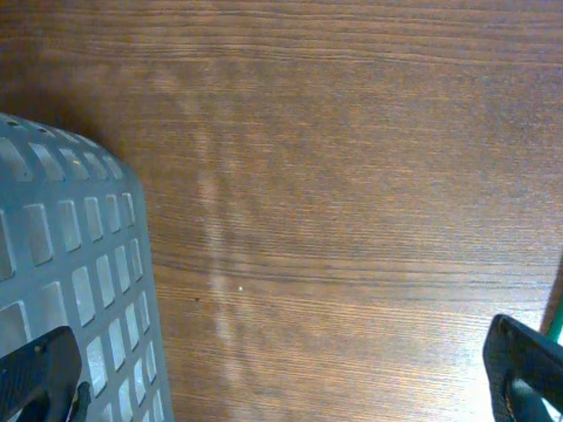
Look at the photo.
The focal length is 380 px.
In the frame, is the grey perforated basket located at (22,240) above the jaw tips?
yes
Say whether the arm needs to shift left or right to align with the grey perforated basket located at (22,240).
left
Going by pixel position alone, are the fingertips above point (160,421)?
yes
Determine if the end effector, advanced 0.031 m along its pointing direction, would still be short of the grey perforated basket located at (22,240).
yes
